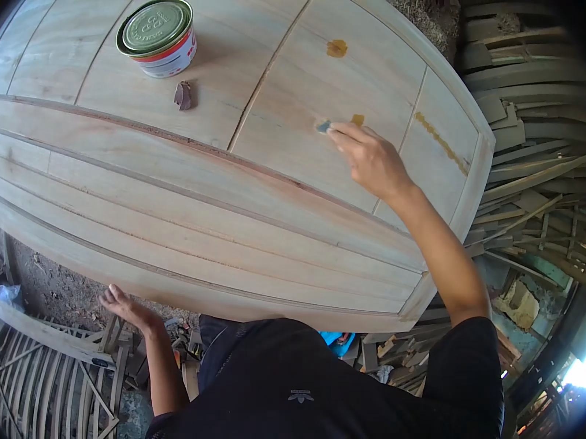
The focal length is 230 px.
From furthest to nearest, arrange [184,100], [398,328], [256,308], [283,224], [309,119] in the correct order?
[398,328] > [256,308] > [283,224] > [309,119] > [184,100]

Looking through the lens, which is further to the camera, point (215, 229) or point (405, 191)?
point (215, 229)

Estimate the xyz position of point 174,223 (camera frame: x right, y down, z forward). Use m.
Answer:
(-0.212, 0.006, 0.366)

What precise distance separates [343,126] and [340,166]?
10.1cm

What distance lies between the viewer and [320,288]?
511mm

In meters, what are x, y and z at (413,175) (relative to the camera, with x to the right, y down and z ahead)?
(0.296, -0.109, 0.489)

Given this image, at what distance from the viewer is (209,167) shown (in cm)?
35.4

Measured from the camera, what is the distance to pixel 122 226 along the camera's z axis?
1.094 feet

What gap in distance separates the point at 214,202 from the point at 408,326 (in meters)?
0.830

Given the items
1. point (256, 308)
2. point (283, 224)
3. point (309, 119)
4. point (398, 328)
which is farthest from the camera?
point (398, 328)

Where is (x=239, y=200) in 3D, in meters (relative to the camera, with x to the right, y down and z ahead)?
(-0.093, -0.034, 0.389)

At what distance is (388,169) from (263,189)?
0.214 metres

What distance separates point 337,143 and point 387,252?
343mm

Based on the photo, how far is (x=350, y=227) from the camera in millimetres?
484

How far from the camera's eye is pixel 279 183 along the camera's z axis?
0.402 metres

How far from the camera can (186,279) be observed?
409 millimetres

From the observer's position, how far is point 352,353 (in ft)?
5.956

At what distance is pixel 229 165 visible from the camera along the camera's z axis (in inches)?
14.33

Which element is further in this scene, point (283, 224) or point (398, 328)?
point (398, 328)

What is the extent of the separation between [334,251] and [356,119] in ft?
0.932

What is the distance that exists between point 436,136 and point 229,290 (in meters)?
0.635

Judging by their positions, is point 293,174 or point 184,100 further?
point 293,174

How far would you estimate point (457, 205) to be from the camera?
59.2 centimetres
